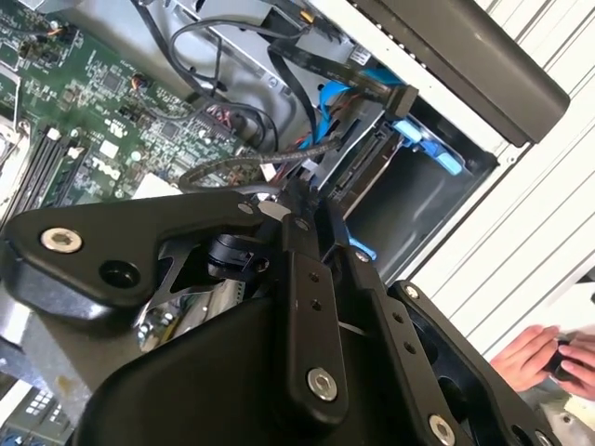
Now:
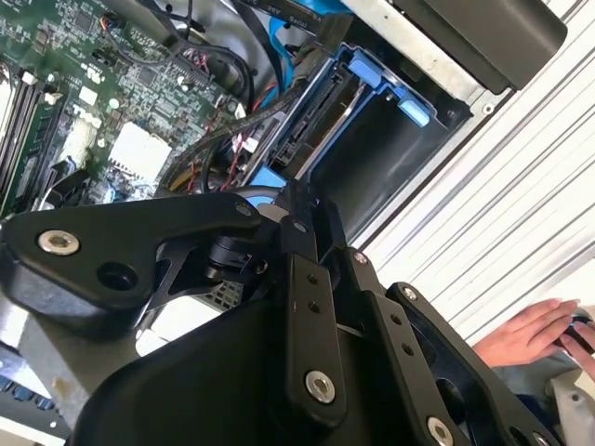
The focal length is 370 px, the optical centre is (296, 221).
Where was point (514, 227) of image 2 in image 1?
[505, 259]
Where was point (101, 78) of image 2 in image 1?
[124, 132]
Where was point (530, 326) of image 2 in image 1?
[521, 352]
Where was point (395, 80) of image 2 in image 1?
[428, 135]
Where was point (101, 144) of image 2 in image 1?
[119, 195]
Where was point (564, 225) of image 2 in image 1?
[548, 256]
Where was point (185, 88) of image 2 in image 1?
[207, 141]
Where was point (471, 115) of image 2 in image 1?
[498, 165]
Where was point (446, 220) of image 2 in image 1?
[445, 256]
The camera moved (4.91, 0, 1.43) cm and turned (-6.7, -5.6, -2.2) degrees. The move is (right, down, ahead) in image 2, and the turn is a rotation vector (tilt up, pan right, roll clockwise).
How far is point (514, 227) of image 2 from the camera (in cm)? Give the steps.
Match in image 1: (505, 259)
Lens distortion: small
Without the rotation = (505, 259) rotated by (6.7, 5.6, 2.2) degrees = (553, 226)
Disparity in x = 553 - 514 = 39 px
Pixels from centre = 553 - 296 = 257 px
Depth = (focal length * move right - pixels from centre * move ahead) / disparity = (370 * 4.91 - 257 * 1.43) / 39 = (1816.7 - 367.51) / 39 = 1449.19 / 39 = 37.2 cm
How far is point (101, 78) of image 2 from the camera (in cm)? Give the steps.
Match in image 1: (124, 132)
Lens distortion: small
Without the rotation = (124, 132) rotated by (6.7, 5.6, 2.2) degrees = (165, 83)
Disparity in x = 165 - 101 = 64 px
Pixels from centre = 165 - 296 = -131 px
Depth = (focal length * move right - pixels from centre * move ahead) / disparity = (370 * 4.91 - (-131) * 1.43) / 64 = (1816.7 - (-187.33)) / 64 = 2004.03 / 64 = 31.3 cm
